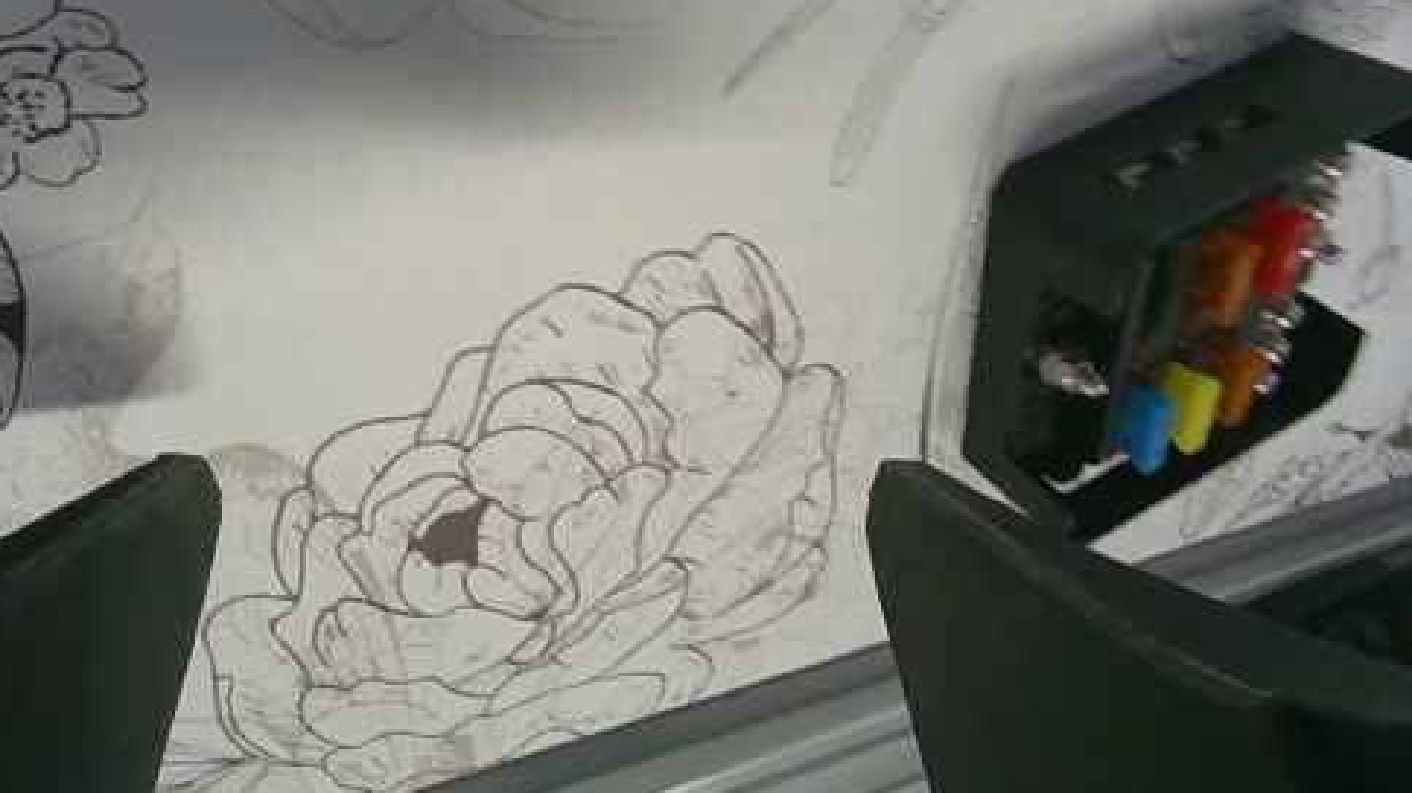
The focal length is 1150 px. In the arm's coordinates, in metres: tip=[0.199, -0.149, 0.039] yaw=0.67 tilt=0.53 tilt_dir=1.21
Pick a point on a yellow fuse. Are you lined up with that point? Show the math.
Yellow fuse: at (1194, 395)
Going straight down, the gripper lands at: (403, 338)
Error right in the image ≈ 0.160 m
Error up in the image ≈ -0.045 m
Image right, in the arm's axes = (cos(yaw), sin(yaw)) = (cos(0.67), sin(0.67)) = (0.784, 0.621)
Image up, in the arm's axes = (-sin(yaw), cos(yaw)) = (-0.621, 0.784)
Move = error right × image right + error up × image up = 0.160 × (0.784, 0.621) + (-0.045) × (-0.621, 0.784) = (0.153, 0.064) m
Goal = tip + move = (0.199, -0.149) + (0.153, 0.064) = (0.352, -0.085) m
Length of the move = √(0.153² + 0.064²) = 0.166 m
Lined up (within 0.02 m)? 0.166 ≥ 0.02, so no
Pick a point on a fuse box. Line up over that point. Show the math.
Fuse box: at (1153, 336)
Going straight down, the gripper lands at: (403, 338)
Error right in the image ≈ 0.149 m
Error up in the image ≈ -0.031 m
Image right, in the arm's axes = (cos(yaw), sin(yaw)) = (cos(0.67), sin(0.67)) = (0.784, 0.621)
Image up, in the arm's axes = (-sin(yaw), cos(yaw)) = (-0.621, 0.784)
Move = error right × image right + error up × image up = 0.149 × (0.784, 0.621) + (-0.031) × (-0.621, 0.784) = (0.136, 0.068) m
Goal = tip + move = (0.199, -0.149) + (0.136, 0.068) = (0.335, -0.081) m
Length of the move = √(0.136² + 0.068²) = 0.152 m
Lined up before moving (within 0.02 m)? 0.152 ≥ 0.02, so no
